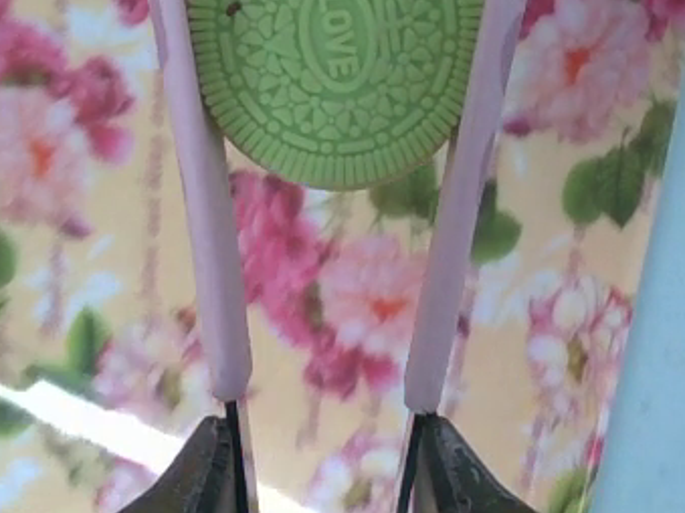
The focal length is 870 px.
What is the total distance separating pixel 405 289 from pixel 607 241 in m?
0.05

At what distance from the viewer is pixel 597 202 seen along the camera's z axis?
0.20m

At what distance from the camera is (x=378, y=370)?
0.22 m

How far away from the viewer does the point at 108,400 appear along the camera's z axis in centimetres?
22.2

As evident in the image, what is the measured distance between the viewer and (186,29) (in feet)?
0.35

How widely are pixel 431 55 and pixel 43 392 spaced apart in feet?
0.51

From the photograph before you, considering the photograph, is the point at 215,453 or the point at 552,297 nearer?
the point at 215,453

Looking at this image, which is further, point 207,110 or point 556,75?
point 556,75

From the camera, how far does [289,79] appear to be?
0.11m

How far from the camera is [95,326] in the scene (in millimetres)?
217

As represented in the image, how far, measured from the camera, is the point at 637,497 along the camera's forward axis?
227 millimetres

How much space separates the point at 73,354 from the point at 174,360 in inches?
1.02

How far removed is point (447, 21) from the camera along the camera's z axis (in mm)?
107

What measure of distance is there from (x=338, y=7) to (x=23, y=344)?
0.486 feet

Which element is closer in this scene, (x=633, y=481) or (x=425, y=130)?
(x=425, y=130)

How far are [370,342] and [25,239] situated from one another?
0.289 ft

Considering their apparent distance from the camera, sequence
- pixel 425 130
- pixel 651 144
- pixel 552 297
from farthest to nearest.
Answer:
pixel 552 297 → pixel 651 144 → pixel 425 130

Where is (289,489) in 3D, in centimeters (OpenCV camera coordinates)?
(-1.4, 6.2, 22.6)

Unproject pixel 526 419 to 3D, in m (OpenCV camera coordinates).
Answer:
(0.046, 0.041, 0.218)

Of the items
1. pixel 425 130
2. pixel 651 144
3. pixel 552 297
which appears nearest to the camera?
pixel 425 130

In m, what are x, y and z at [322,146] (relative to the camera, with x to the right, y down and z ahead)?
(-0.003, -0.014, 0.112)

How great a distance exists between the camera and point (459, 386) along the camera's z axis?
217 millimetres
